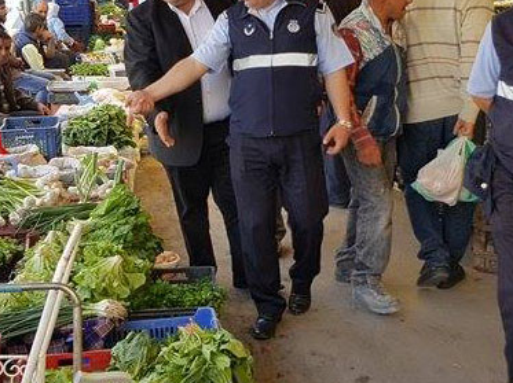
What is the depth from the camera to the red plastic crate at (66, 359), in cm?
298.8
